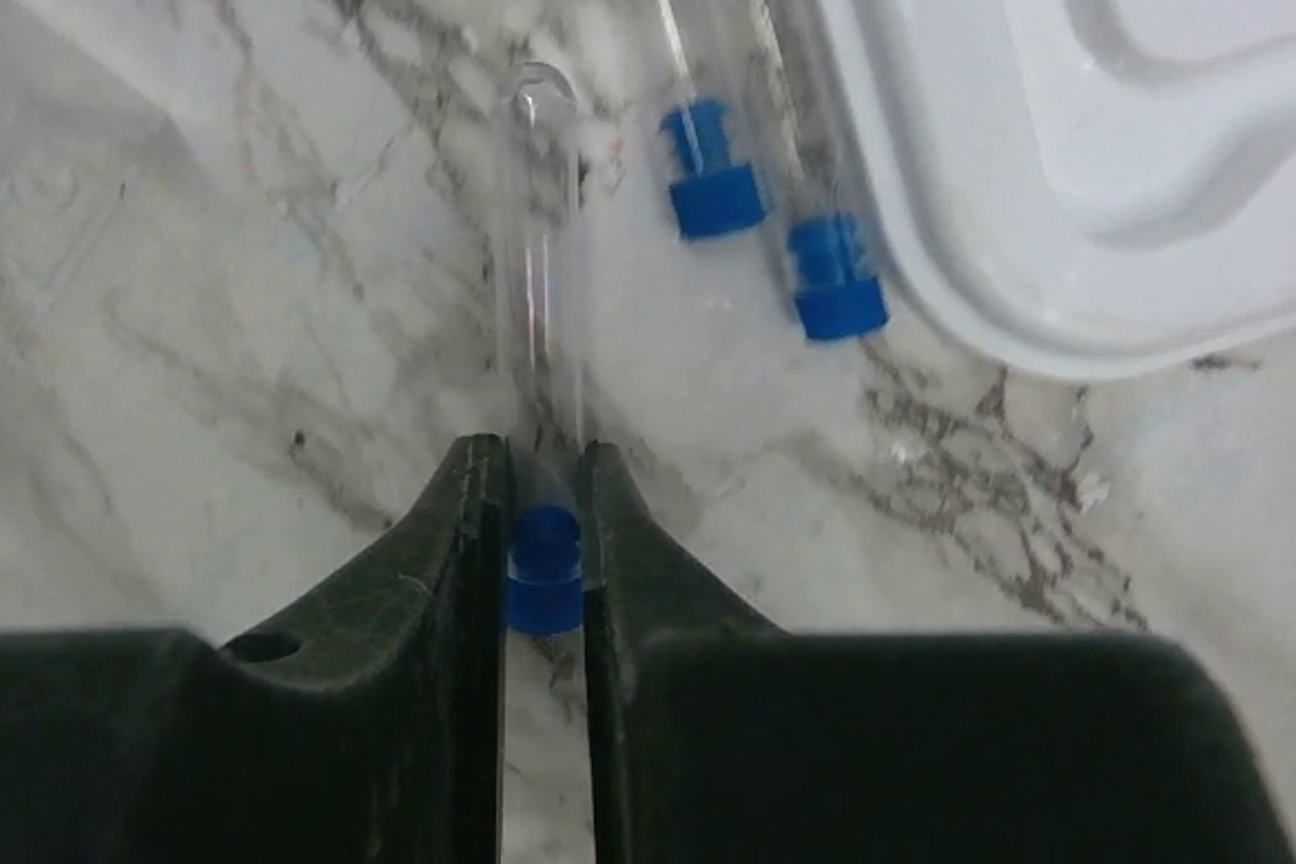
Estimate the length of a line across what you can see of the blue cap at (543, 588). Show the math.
Physical span ≈ 2.1 cm
Edge pixels: (543, 506), (543, 634)
Span in pixels = 634 - 506 = 128 px
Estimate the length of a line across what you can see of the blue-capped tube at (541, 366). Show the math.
Physical span ≈ 8.8 cm
Edge pixels: (538, 65), (545, 634)
Span in pixels = √((545 - 538)² + (634 - 65)²) = 569 px
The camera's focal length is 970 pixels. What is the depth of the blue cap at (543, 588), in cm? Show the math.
Depth = focal length × physical span / span in pixels = 970 × 2.1 / 128 = 15.9 cm
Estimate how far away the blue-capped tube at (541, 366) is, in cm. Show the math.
Depth = focal length × physical span / span in pixels = 970 × 8.8 / 569 = 15.0 cm
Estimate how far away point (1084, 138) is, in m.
0.13
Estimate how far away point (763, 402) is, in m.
0.15
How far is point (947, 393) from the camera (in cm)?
15.1
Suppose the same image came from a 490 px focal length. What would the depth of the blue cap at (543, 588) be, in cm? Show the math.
Depth = focal length × physical span / span in pixels = 490 × 2.1 / 128 = 8.0 cm
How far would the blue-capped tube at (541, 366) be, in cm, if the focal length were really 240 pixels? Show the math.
Depth = focal length × physical span / span in pixels = 240 × 8.8 / 569 = 3.7 cm
